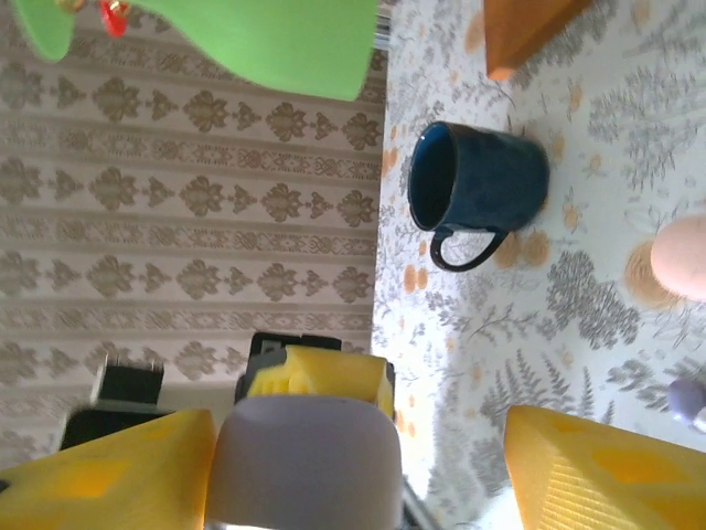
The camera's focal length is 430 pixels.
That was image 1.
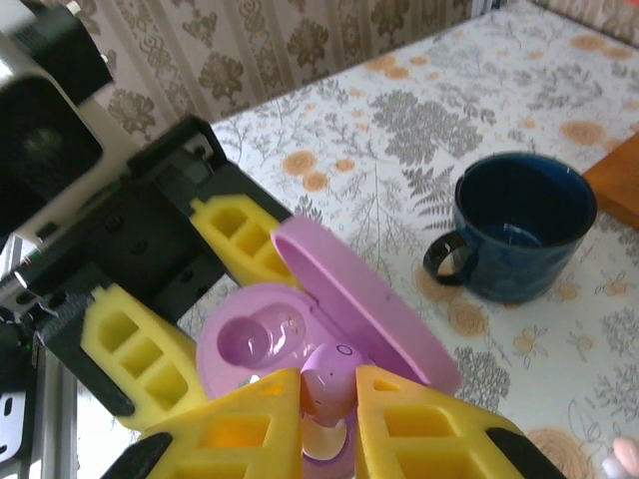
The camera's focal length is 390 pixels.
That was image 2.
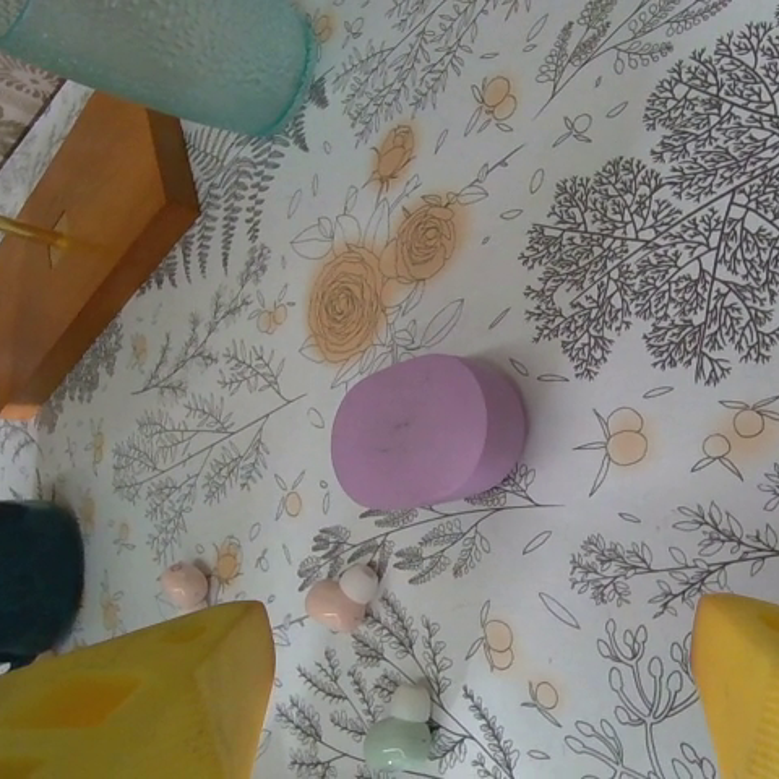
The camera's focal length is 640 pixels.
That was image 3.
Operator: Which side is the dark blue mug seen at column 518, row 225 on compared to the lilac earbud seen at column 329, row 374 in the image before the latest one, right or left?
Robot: Right.
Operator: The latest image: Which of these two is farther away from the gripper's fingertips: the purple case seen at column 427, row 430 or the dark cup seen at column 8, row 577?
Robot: The dark cup.
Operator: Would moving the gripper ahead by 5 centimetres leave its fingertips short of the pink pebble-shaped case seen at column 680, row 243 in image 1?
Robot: Yes.
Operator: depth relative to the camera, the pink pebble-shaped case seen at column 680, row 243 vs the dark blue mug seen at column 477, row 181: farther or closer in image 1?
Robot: Closer.
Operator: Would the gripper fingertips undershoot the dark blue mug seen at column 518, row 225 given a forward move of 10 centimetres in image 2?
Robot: Yes.
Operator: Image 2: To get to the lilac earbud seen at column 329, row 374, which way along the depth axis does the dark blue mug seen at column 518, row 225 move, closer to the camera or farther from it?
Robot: Closer.
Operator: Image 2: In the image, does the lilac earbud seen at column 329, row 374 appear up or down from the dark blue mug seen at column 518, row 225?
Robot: Down.
